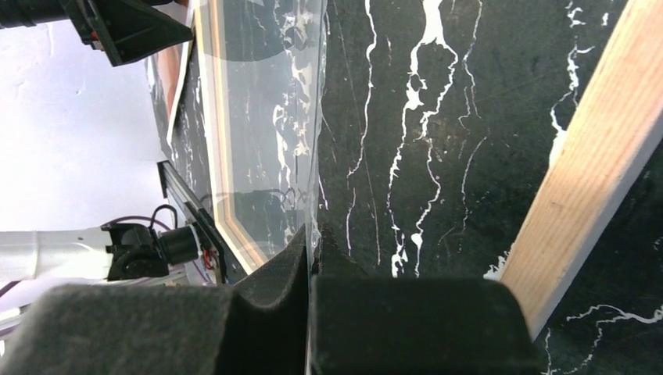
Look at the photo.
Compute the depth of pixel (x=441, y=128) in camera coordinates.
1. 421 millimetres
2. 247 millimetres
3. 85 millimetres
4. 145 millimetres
4

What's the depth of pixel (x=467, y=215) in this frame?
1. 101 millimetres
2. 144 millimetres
2

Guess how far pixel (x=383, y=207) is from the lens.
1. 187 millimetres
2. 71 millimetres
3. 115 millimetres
1

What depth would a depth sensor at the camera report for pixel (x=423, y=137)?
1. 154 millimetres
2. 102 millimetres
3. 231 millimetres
1

